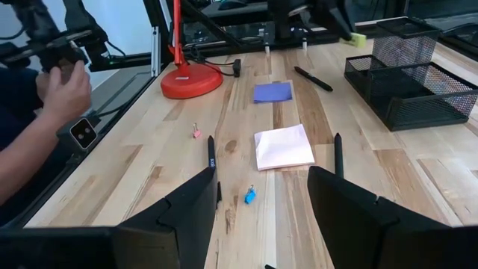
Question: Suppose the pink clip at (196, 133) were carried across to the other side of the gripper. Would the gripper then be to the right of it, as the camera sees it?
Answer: no

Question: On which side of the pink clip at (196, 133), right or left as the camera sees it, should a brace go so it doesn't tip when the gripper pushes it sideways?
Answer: left

